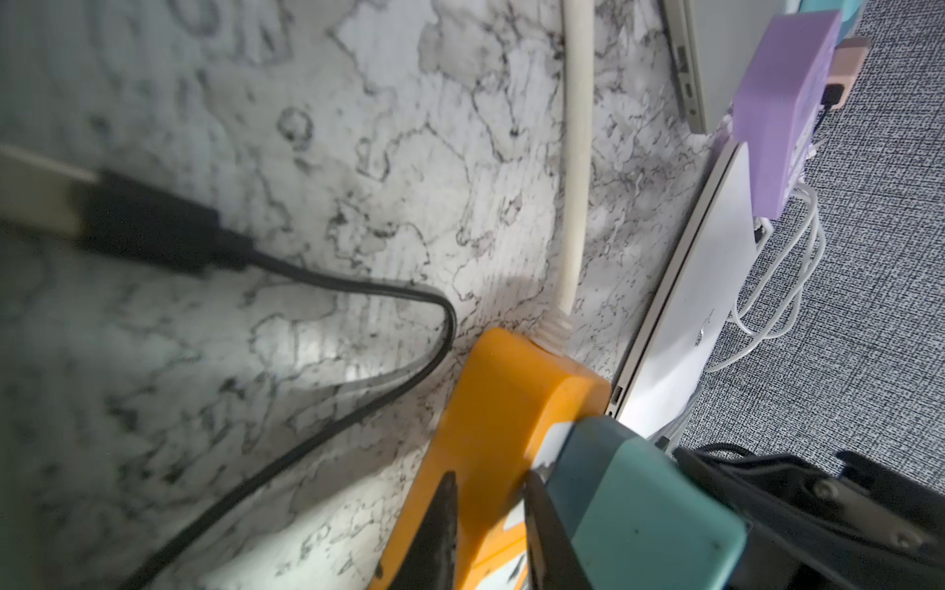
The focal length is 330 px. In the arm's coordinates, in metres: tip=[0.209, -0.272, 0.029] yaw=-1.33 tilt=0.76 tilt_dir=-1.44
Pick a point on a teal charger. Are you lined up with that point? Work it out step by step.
Teal charger: pixel (654, 535)
Going straight down, the gripper lands at: (481, 486)
Gap right in the picture ≈ 0.026 m
Gap up in the picture ≈ -0.003 m
Picture right, in the arm's axes = (cos(yaw), sin(yaw)) = (cos(-1.33), sin(-1.33)) = (0.238, -0.971)
Picture up, in the arm's axes = (-sin(yaw), cos(yaw)) = (0.971, 0.238)
Move = gap right · picture right + gap up · picture up = 0.026 · (0.238, -0.971) + (-0.003) · (0.971, 0.238) = (0.003, -0.026) m
New position = tip + move = (0.209, -0.272) + (0.003, -0.026) = (0.212, -0.298) m
Length of the move = √(0.003² + (-0.026)²) = 0.026 m
Lined up (within 0.02 m)? 0.026 ≥ 0.02, so no
